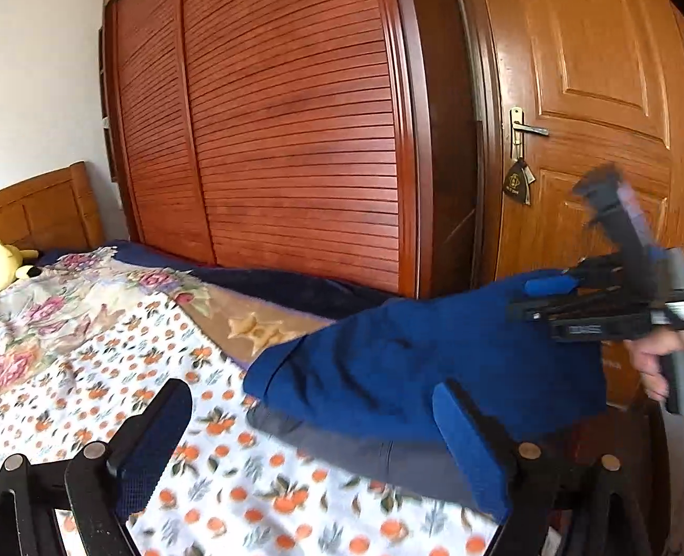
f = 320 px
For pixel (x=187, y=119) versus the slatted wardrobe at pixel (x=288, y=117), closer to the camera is the slatted wardrobe at pixel (x=288, y=117).
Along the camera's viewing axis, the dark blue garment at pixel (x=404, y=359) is 13.4 in out.
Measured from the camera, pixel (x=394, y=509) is 11.2 in away.
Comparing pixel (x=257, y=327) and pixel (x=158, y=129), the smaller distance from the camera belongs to pixel (x=257, y=327).
